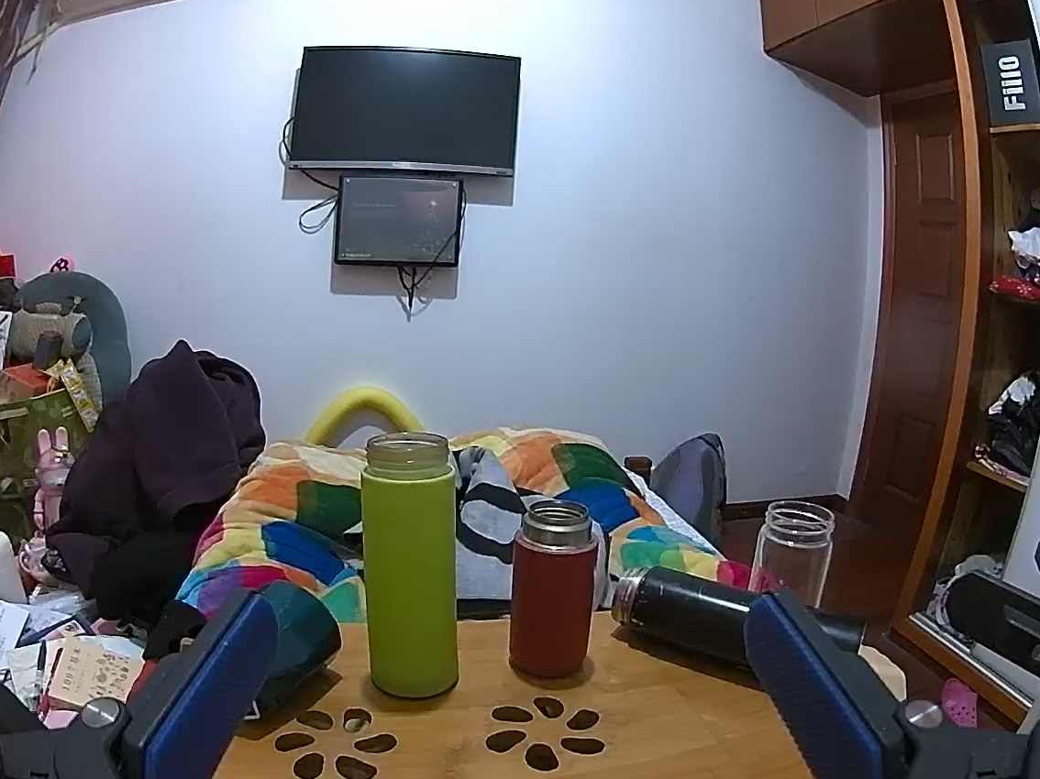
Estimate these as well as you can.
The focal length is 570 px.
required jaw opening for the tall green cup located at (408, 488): 0.059 metres
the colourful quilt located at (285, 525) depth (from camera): 0.827 metres
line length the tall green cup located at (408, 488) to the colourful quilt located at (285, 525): 0.583 metres
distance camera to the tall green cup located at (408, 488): 0.336 metres
